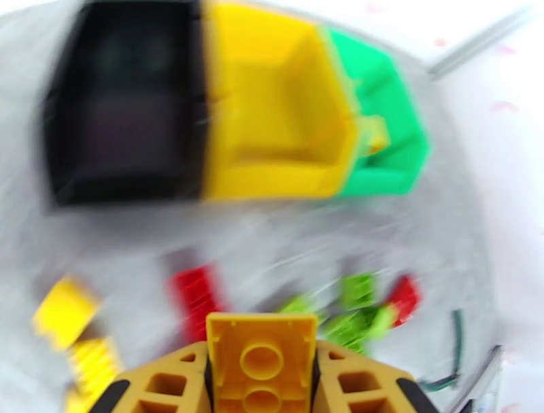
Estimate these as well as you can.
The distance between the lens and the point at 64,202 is 6 in.
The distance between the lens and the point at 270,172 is 8 in.
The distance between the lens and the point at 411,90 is 18 in.
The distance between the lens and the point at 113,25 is 7 in.
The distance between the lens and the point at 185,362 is 3 in.
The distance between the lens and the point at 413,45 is 19 in.
